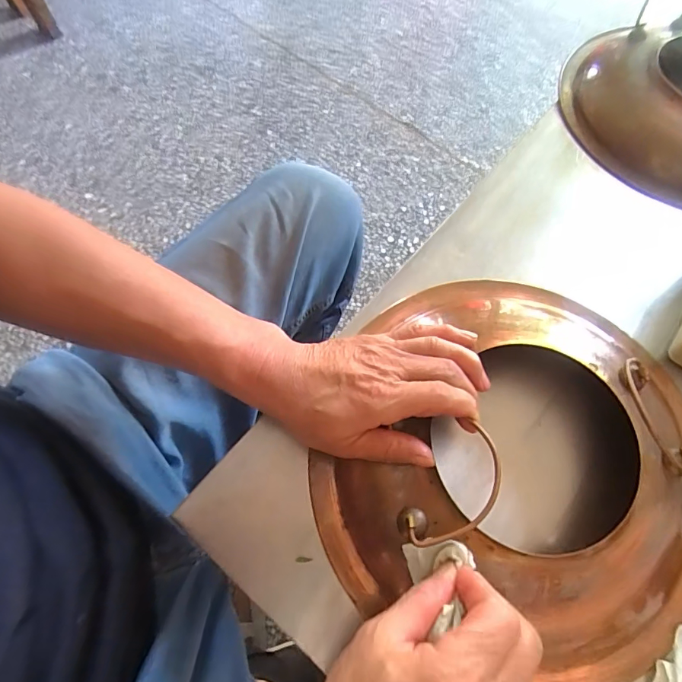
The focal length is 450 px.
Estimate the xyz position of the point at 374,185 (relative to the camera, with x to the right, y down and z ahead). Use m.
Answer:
(0.080, -0.363, 1.032)

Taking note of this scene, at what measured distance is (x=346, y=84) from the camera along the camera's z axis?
1184 millimetres

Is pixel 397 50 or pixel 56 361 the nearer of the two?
pixel 56 361

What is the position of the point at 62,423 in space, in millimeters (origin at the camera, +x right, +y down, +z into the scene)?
(-211, 63, 360)

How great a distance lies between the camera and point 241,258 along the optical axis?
40.4 cm

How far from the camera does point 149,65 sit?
1.220 metres

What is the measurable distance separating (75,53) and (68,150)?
1.249 feet

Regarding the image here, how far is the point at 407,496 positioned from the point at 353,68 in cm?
125.1

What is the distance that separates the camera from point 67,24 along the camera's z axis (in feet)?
4.271

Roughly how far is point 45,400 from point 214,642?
9.19 inches

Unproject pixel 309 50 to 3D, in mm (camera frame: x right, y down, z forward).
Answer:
(-83, -797, 1226)

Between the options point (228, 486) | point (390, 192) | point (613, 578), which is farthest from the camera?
point (390, 192)

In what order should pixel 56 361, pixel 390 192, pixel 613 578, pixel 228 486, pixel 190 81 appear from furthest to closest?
1. pixel 190 81
2. pixel 390 192
3. pixel 56 361
4. pixel 228 486
5. pixel 613 578

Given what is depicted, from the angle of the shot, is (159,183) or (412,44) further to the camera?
(412,44)

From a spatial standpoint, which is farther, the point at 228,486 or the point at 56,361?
the point at 56,361

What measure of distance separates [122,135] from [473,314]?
110.5cm

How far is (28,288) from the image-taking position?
0.998ft

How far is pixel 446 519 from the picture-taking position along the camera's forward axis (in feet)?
0.897

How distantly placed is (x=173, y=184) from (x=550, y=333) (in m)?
0.962

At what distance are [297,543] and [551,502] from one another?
21.0cm

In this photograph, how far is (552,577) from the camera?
10.15 inches

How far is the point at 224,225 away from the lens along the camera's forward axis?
0.416m

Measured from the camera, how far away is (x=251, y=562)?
30.4 centimetres
